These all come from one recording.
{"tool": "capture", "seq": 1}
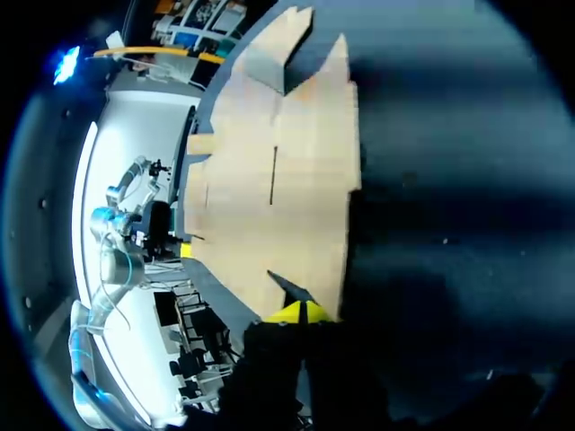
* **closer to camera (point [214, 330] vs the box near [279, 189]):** The box near [279, 189].
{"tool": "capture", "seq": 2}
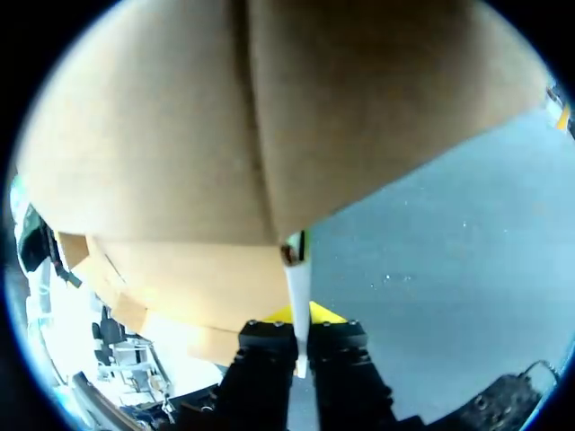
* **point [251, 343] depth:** 6.5 centimetres.
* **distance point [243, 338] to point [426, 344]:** 18.2 centimetres.
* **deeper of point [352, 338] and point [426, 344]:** Point [426, 344].
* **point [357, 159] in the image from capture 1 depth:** 8.2 centimetres.
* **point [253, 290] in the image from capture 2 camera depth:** 11.2 centimetres.
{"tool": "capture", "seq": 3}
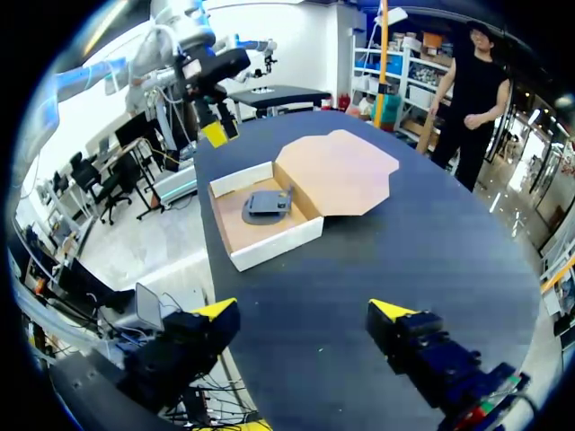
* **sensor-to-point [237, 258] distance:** 24.0 centimetres.
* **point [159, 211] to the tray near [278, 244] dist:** 189.7 centimetres.
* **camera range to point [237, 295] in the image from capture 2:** 11.8 centimetres.
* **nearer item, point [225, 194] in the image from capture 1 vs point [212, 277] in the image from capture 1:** Point [225, 194] in the image from capture 1.
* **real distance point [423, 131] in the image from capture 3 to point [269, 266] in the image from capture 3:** 255.9 centimetres.
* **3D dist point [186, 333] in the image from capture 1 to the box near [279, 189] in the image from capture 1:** 181.9 centimetres.
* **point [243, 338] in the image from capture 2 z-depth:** 6.6 centimetres.
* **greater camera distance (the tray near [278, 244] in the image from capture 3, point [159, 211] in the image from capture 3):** Point [159, 211] in the image from capture 3.
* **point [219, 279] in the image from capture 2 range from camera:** 10.9 centimetres.
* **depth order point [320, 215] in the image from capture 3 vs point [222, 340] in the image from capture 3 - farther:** Point [320, 215] in the image from capture 3.
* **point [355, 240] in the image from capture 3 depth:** 30.0 centimetres.
